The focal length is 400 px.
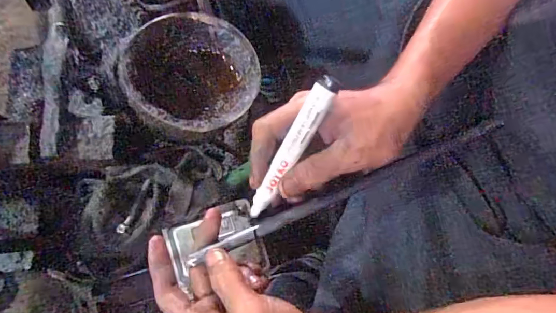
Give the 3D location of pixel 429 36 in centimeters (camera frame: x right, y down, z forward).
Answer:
(12.0, -9.5, 32.1)

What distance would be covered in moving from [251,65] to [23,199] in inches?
9.28

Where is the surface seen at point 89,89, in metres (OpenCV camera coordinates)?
(-0.165, -0.058, 0.340)

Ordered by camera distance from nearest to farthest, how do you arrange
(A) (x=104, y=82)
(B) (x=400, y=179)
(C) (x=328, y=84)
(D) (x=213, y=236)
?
(C) (x=328, y=84), (D) (x=213, y=236), (A) (x=104, y=82), (B) (x=400, y=179)

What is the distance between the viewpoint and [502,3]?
13.16 inches

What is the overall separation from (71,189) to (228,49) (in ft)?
0.658

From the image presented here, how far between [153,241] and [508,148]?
0.999ft

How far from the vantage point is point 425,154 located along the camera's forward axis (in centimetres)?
37.5

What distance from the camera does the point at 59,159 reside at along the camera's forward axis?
0.327 m

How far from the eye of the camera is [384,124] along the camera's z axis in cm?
29.7

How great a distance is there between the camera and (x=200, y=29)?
39.6 centimetres

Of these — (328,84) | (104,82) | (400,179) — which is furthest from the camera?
(400,179)

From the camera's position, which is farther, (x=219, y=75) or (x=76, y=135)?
(x=219, y=75)

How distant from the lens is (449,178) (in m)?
0.365

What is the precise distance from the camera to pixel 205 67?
0.403 m

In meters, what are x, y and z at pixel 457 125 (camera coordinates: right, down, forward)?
(0.162, -0.029, 0.370)

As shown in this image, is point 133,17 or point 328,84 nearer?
point 328,84

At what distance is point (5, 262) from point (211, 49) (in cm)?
26.4

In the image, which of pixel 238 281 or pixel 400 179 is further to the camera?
pixel 400 179

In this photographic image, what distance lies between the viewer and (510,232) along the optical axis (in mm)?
336

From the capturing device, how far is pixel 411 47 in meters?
0.331

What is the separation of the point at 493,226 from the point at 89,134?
34.9cm

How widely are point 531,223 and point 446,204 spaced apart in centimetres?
6.3
